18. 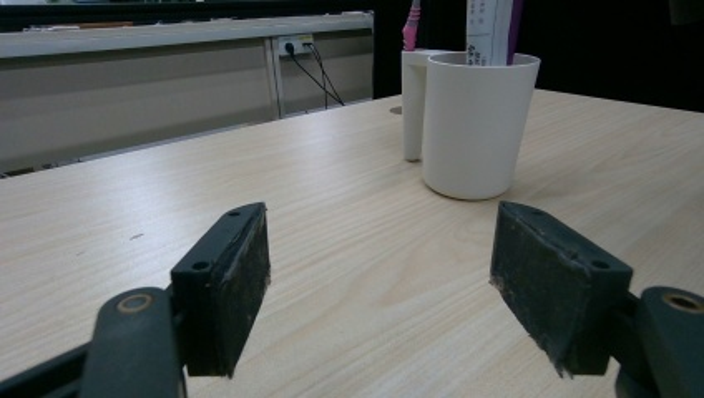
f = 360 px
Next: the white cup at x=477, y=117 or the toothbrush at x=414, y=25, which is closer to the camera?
white cup
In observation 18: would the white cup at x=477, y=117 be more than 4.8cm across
Yes
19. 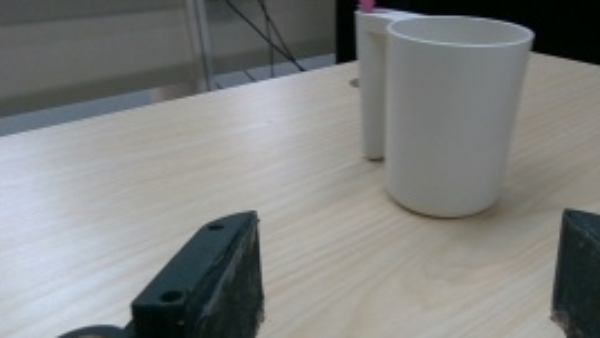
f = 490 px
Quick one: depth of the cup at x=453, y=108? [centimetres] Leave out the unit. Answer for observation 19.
24.2
